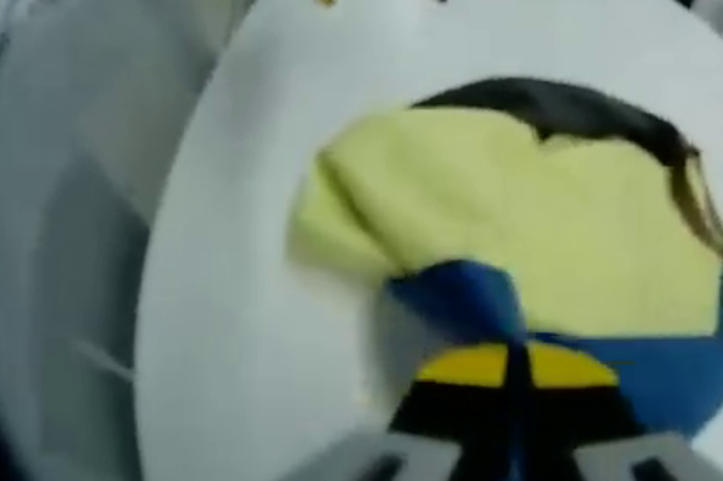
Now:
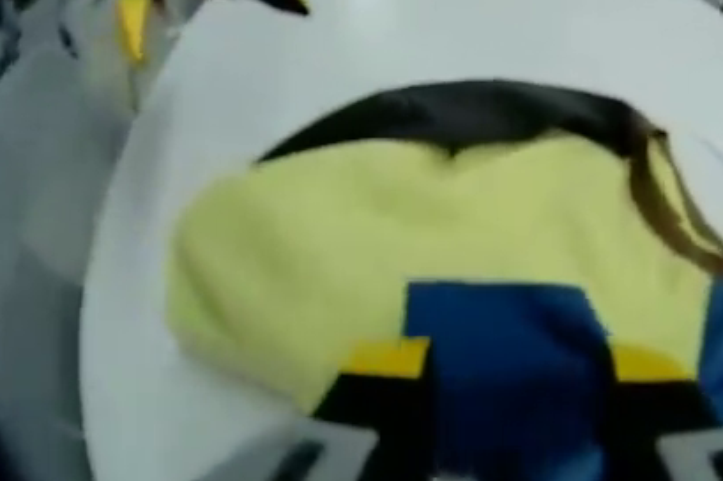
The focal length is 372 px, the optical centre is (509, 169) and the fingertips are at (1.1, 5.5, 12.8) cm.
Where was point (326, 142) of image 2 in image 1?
[462, 104]
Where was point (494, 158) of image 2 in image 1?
[574, 146]
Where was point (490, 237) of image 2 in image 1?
[575, 203]
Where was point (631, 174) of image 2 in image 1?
[671, 179]
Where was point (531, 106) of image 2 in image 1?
[605, 113]
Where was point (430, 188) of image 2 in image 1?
[532, 158]
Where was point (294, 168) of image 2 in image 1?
[436, 119]
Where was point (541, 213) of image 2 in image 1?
[608, 193]
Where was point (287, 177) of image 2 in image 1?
[430, 124]
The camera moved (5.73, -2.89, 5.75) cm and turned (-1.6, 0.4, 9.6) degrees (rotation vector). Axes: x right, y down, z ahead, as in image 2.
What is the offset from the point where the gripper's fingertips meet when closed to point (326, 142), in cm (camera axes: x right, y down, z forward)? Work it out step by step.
Match in image 1: (462, 104)
Lens distortion: too large to triangulate
Estimated depth ≈ 18.9 cm
Right of the camera ≈ -10.2 cm
Down from the camera ≈ -1.5 cm
Offset = (right, down, depth) - fingertips = (-10.2, -1.5, 18.9) - (1.1, 5.5, 12.8) = (-11.3, -7.0, 6.1) cm
Would the fingertips close on that exact spot? no
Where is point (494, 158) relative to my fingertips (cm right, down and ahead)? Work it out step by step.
Match in image 1: (574, 146)
Lens distortion: small
Corrected for the turn = (574, 146) rotated by (1.6, -0.4, -9.6) degrees = (566, 125)
Parallax in x = 566 - 494 = 72 px
Pixels from centre = 566 - 509 = 57 px
Depth = (focal length * move right - pixels from centre * move ahead) / parallax = (372 * 5.73 - 57 * 5.75) / 72 = (2131.56 - 327.75) / 72 = 1803.81 / 72 = 25.1 cm
Right of the camera = (x - centre x) * depth / focal length = (494 - 509) * 25.1 / 372 = -1.0 cm
Down from the camera = (y - centre y) * depth / focal length = (158 - 169) * 25.1 / 372 = -0.7 cm
Offset = (right, down, depth) - fingertips = (-1.0, -0.7, 25.1) - (1.1, 5.5, 12.8) = (-2.1, -6.2, 12.3) cm
Would the fingertips close on that exact spot? no
